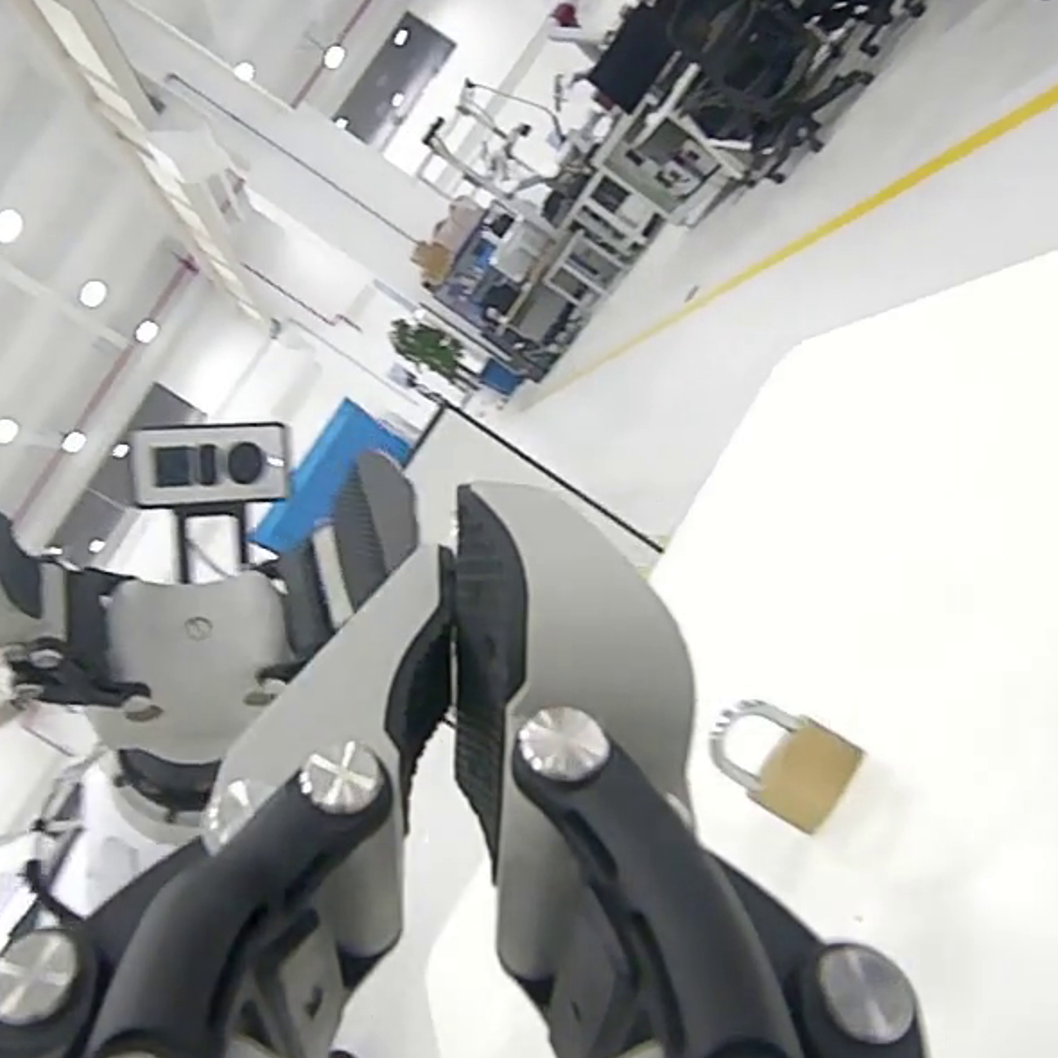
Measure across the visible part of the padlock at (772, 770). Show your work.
Actual size ≈ 4.3 cm
Edge pixels: (754, 803), (805, 716)
Apparent size = √((805 - 754)² + (803 - 716)²) = 101 px
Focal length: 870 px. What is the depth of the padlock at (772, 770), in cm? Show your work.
Depth = focal length × actual size / apparent size = 870 × 4.3 / 101 = 37.0 cm
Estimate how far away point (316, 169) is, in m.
5.470
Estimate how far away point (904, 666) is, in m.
0.379
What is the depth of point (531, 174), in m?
6.287
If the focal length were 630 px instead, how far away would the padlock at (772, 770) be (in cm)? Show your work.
Depth = focal length × actual size / apparent size = 630 × 4.3 / 101 = 26.8 cm
